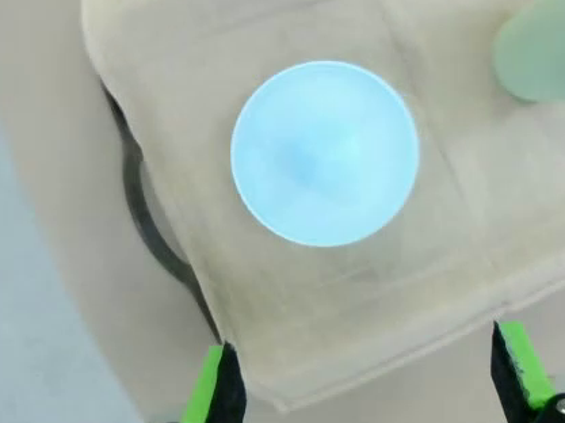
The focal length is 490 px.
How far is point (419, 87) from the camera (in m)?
0.343
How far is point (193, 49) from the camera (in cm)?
32.3
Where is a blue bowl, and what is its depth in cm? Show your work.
Position in the image: (324, 153)
Opposite edges: (325, 61), (325, 246)
Apparent size = 246 − 61 = 185 px
Physical size ≈ 12.2 cm
Depth = focal length × physical size / apparent size = 490 × 12.2 / 185 = 32.3 cm
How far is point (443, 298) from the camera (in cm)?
37.1
